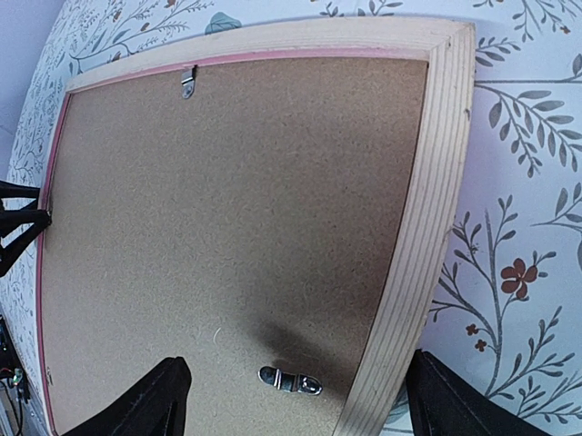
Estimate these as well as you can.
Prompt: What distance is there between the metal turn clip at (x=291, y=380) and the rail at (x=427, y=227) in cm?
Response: 7.4

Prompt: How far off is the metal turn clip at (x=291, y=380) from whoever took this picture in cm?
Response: 10.6

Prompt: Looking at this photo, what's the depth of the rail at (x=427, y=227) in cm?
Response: 8.8

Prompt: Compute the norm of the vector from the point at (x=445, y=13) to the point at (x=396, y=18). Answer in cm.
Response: 2.5

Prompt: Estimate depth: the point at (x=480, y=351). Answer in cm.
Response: 8.5

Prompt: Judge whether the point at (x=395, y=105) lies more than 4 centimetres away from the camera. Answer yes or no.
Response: yes

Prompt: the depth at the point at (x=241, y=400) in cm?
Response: 11.8

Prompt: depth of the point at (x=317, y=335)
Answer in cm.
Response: 10.5

